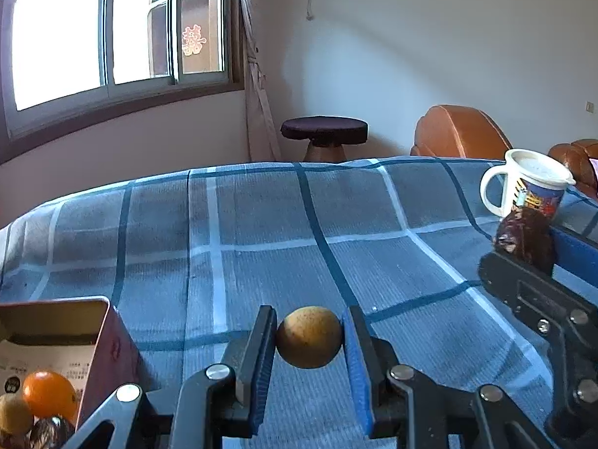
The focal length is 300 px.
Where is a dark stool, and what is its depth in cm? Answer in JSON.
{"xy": [326, 134], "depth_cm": 195.5}
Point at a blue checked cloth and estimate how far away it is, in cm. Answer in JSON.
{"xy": [187, 251], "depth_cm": 28.4}
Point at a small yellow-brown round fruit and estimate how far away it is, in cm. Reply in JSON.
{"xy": [309, 333], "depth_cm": 10.8}
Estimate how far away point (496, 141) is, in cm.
106.2
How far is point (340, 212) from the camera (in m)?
0.334
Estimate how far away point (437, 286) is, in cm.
24.7
